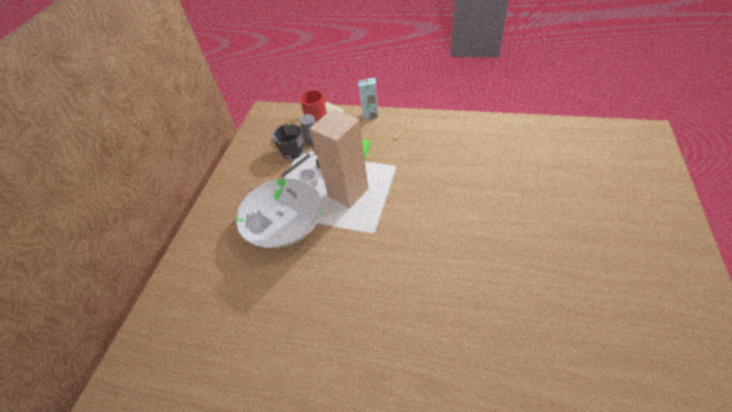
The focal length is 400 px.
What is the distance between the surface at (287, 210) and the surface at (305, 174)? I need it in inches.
5.1
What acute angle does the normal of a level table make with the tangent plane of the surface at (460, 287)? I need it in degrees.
90
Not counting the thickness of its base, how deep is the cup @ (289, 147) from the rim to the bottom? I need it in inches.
3.0
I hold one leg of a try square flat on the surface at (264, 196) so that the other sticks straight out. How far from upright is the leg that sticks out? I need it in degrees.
51
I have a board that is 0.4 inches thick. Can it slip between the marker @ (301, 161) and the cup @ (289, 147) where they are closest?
Yes.
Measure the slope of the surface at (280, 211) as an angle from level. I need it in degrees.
1
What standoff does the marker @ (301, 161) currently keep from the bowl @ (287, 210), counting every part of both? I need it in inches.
2.8
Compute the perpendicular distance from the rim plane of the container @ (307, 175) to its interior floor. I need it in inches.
1.1
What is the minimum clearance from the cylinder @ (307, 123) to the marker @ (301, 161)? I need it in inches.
1.2
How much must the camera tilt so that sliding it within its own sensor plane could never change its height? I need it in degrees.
39
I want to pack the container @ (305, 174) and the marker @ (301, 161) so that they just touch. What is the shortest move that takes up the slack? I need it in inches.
1.9
